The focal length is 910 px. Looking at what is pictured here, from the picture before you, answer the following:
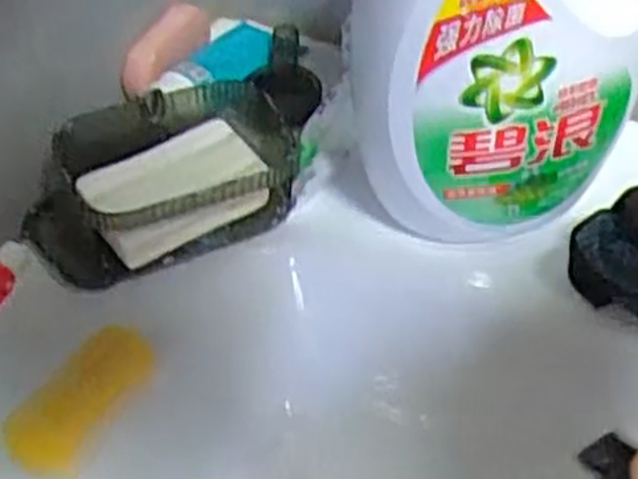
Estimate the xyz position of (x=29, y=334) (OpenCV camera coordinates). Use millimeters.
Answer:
(-160, 53, 523)

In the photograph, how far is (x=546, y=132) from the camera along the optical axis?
51.6cm

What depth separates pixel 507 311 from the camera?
1.812 feet

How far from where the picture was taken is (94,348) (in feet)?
1.693

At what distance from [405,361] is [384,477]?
72 millimetres

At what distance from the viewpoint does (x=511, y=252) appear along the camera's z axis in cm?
57.7

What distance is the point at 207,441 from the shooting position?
0.540 meters

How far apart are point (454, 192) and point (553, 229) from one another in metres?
0.088

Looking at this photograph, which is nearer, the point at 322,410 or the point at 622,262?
the point at 622,262

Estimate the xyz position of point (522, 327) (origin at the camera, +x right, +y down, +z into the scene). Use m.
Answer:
(0.124, 0.054, 0.551)

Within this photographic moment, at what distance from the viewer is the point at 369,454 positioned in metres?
0.557

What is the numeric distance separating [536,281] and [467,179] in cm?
8.3

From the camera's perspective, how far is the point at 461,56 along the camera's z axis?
1.533 ft

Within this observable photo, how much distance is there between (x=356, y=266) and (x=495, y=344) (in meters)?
0.101

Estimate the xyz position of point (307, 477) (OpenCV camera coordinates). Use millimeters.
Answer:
(-7, 144, 554)

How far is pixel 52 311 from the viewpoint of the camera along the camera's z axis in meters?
0.538

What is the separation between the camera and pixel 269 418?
553 mm

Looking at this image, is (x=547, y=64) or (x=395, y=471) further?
(x=395, y=471)

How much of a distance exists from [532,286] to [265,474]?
0.199m

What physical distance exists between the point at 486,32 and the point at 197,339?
0.239 m

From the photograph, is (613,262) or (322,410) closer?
(613,262)
